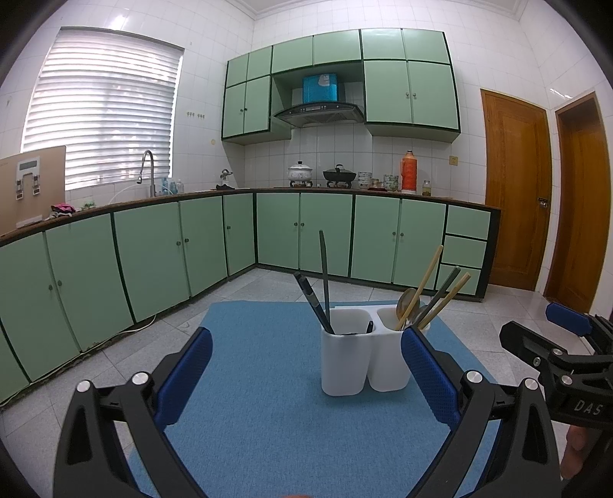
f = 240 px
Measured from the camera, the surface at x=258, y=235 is 2.23 m away.
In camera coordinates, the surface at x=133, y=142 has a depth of 1.33 m.
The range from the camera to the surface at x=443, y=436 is 0.21 m.
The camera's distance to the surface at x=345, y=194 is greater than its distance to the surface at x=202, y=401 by 1.50 m.
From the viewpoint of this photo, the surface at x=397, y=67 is 1.34 m away.
